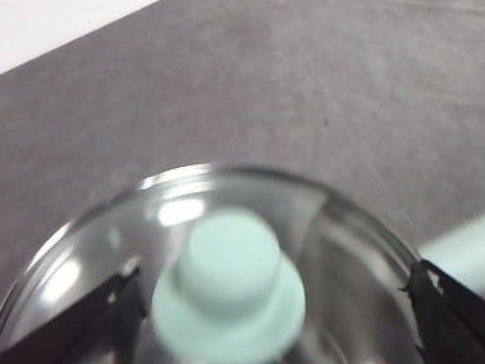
Would the tool's pointing direction hit within 0.02m of the knob at (229, 288)? Return JSON.
Answer: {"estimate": false}
How far forward is the knob at (229, 288), measured from the fingertips along where the gripper points? Measure in metres. Return JSON.
Answer: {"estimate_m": 0.039}
